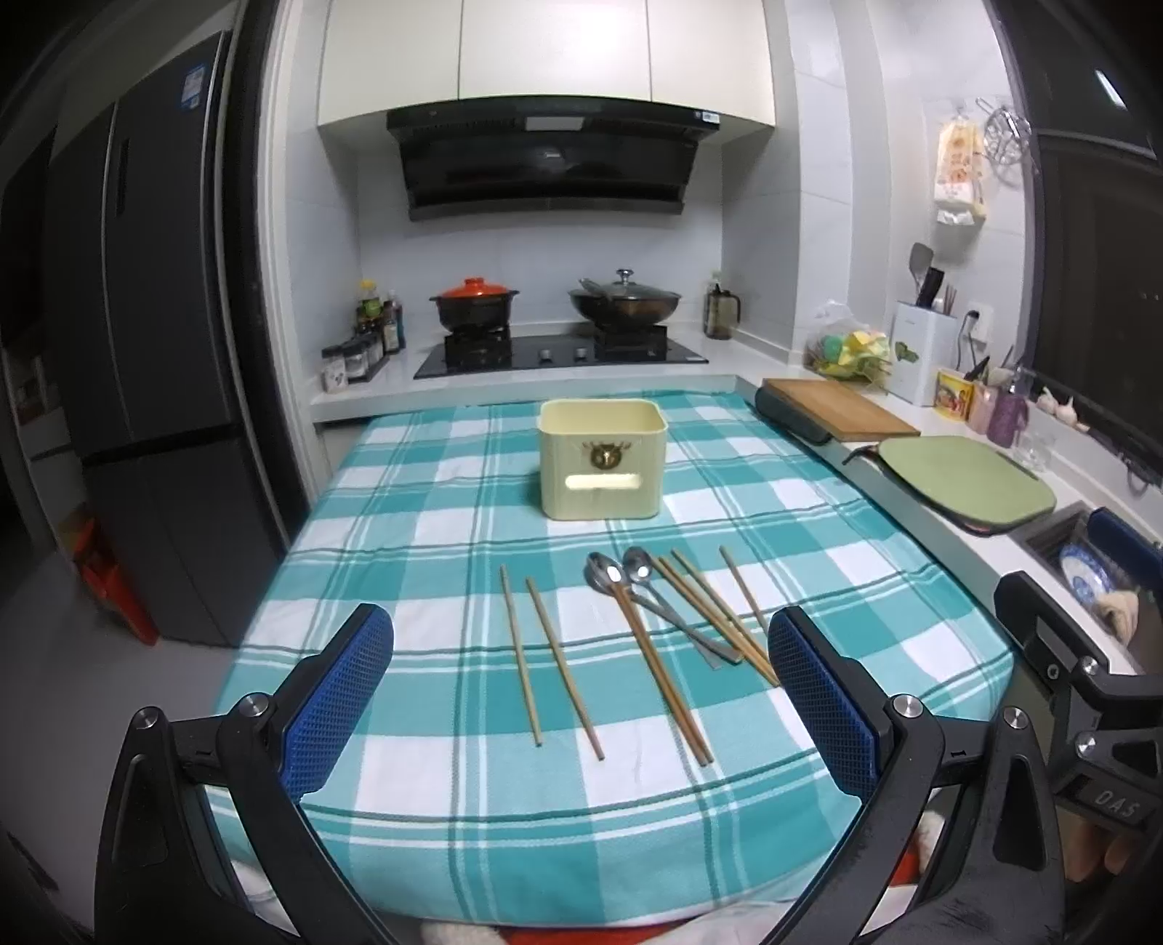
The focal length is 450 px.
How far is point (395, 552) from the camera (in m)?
0.527
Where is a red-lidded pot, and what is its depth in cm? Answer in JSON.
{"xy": [474, 307], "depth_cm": 109.2}
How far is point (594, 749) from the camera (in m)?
0.304
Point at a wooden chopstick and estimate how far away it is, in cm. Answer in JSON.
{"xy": [559, 654], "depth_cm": 39.3}
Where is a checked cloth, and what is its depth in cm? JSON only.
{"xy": [442, 808], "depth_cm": 25.0}
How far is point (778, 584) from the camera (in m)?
0.466
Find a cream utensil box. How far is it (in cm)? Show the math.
Position in the image: (603, 451)
Opposite edges: (541, 459), (664, 459)
Apparent span = 664 − 541 = 123 px
Real span ≈ 15.3 cm
Depth = focal length × real span ÷ apparent span = 450 × 15.3 ÷ 123 = 56.0 cm
